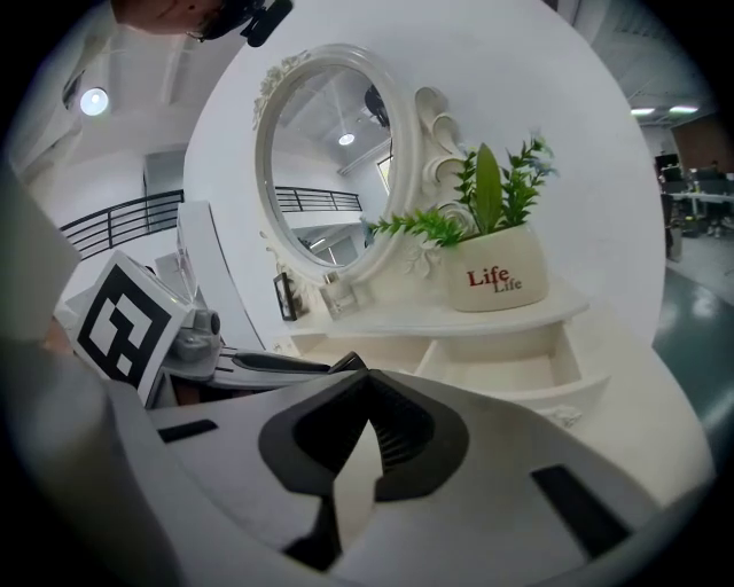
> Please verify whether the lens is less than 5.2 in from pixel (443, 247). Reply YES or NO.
NO.
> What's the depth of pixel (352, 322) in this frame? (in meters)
0.311 m.
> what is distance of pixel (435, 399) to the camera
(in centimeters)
7.0 cm.
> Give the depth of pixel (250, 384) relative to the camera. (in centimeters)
8.6 cm.
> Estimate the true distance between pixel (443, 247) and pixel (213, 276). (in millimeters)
1506 mm.
